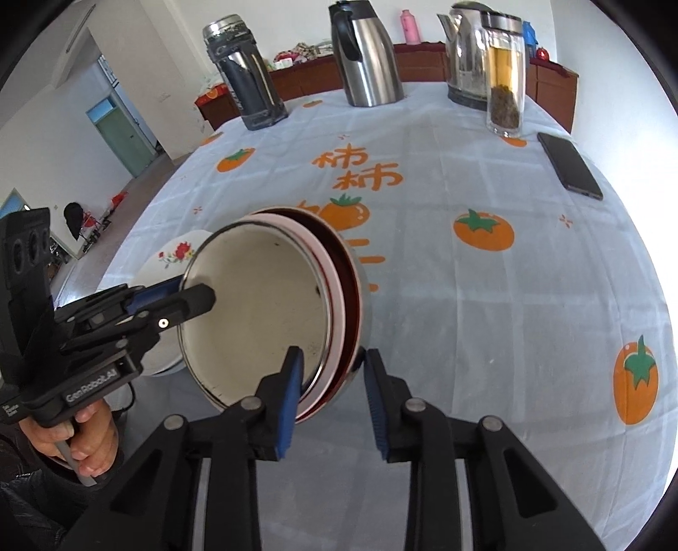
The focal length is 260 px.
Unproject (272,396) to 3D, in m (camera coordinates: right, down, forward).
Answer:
(-0.020, 0.037, 0.083)

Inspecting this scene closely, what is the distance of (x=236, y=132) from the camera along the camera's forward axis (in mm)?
590

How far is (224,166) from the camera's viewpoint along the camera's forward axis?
1.510ft

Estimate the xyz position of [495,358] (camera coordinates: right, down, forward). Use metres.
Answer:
(0.118, 0.049, 0.156)

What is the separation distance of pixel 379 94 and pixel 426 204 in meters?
0.356

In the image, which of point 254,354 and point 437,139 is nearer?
point 254,354

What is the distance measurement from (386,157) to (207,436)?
354mm

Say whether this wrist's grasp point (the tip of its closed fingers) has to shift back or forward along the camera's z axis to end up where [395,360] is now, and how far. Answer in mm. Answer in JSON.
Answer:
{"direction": "forward", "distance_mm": 50}

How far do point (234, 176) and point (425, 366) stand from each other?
42.7cm

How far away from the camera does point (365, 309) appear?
0.120 meters

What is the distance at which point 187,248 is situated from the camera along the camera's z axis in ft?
0.898

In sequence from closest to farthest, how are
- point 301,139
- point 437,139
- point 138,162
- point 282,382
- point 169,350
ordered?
point 282,382
point 169,350
point 437,139
point 301,139
point 138,162

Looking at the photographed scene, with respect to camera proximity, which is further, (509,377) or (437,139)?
(437,139)

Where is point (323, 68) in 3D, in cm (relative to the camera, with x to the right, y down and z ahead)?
(-6.1, -180.4, 153.2)

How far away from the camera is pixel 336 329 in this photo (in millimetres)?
112

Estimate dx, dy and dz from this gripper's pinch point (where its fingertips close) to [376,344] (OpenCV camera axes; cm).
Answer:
(3.3, 0.4, 6.1)

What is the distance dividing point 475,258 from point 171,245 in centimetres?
33.8

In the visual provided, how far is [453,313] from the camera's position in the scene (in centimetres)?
18.4

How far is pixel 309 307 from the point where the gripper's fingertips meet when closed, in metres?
0.035

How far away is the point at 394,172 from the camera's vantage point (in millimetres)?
292

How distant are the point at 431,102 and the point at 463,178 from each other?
11.50 inches

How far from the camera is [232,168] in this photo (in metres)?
0.440

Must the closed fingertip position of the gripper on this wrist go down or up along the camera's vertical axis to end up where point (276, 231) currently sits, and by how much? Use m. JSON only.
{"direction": "up", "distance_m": 0.067}

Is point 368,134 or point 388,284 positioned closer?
point 388,284

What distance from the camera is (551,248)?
0.594 ft

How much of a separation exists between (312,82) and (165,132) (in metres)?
2.572

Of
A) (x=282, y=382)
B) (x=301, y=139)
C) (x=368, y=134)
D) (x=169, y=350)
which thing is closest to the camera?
(x=282, y=382)
